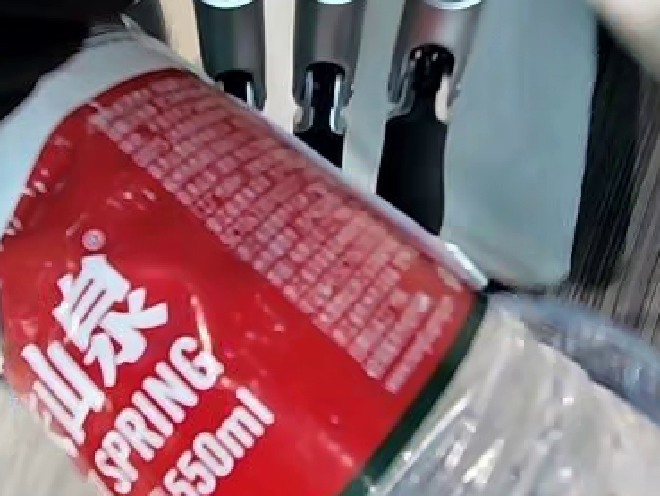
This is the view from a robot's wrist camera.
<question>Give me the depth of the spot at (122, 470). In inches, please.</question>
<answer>approximately 2.3 inches</answer>
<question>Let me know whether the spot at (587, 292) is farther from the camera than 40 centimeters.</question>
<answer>yes</answer>
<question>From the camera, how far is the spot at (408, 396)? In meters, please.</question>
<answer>approximately 0.058 meters</answer>
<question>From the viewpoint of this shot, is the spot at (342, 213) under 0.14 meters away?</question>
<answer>yes</answer>
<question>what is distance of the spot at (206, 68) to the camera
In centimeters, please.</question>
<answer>approximately 11.9 centimeters</answer>
